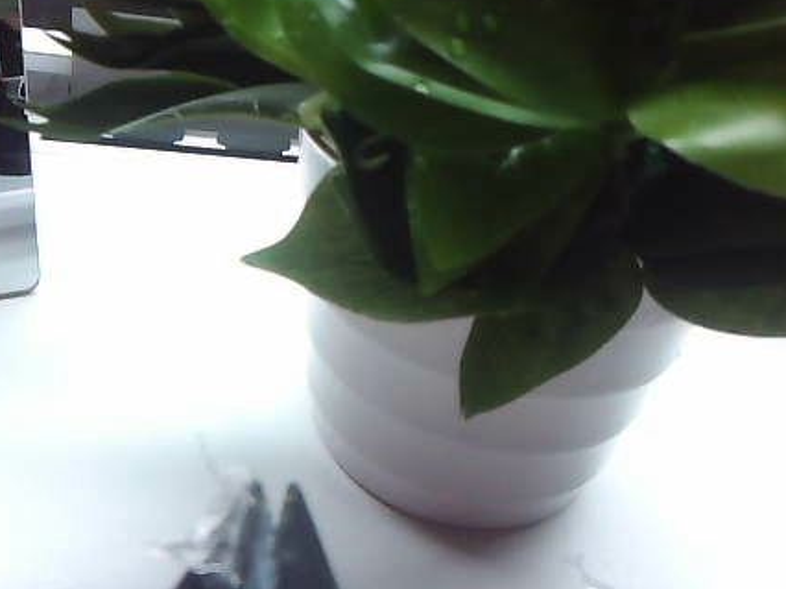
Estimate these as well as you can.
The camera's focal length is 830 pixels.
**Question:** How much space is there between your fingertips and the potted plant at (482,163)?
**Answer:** 3.6 inches

